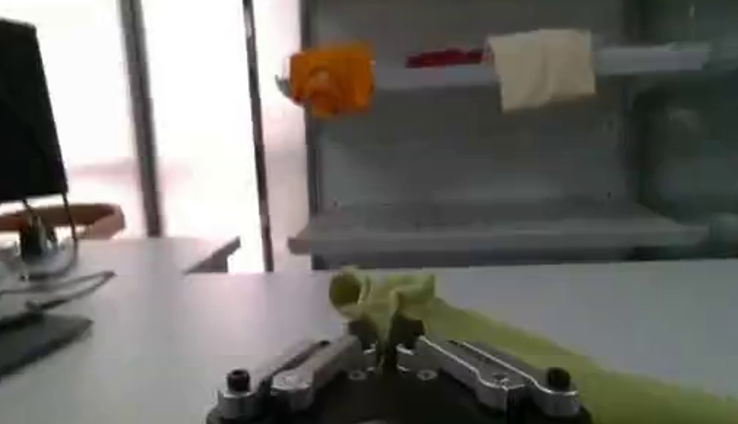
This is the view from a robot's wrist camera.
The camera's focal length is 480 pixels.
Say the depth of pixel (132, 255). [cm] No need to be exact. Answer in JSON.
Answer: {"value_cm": 76}
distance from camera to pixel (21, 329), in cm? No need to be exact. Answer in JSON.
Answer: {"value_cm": 43}
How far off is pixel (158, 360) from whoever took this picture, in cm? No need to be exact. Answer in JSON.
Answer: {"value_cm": 39}
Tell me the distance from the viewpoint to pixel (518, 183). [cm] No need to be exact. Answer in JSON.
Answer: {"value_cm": 141}
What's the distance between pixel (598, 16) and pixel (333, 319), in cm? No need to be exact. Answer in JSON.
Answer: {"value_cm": 129}
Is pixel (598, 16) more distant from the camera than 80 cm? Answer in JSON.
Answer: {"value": true}
